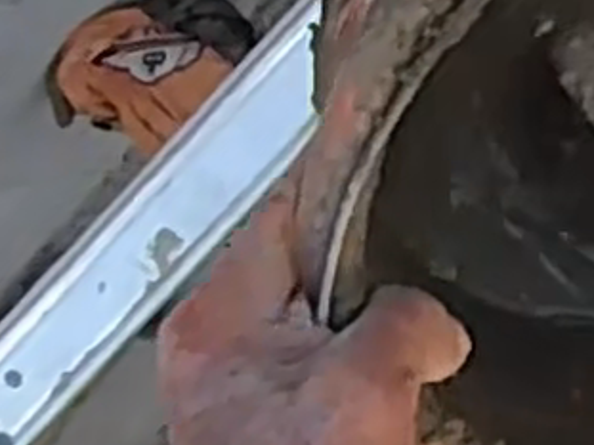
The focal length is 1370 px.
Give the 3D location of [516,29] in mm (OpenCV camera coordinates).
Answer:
(81, -71, 499)

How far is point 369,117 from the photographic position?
34.5 cm

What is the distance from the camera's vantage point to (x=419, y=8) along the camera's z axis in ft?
1.115

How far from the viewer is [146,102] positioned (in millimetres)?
2065

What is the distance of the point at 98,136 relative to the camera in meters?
2.178

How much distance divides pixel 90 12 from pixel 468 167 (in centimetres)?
148.7

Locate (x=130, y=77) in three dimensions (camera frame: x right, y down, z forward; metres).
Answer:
(-0.243, -0.214, 2.019)

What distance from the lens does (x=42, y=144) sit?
2.081m

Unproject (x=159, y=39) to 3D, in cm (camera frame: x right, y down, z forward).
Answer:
(-20.0, -26.9, 200.4)

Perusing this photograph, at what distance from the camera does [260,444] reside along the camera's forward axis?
0.334 meters

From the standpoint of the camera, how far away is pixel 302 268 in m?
0.354

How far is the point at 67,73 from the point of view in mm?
1984

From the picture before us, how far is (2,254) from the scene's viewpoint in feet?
7.461

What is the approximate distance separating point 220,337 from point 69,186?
190.8 centimetres

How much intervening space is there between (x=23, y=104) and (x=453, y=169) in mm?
1494
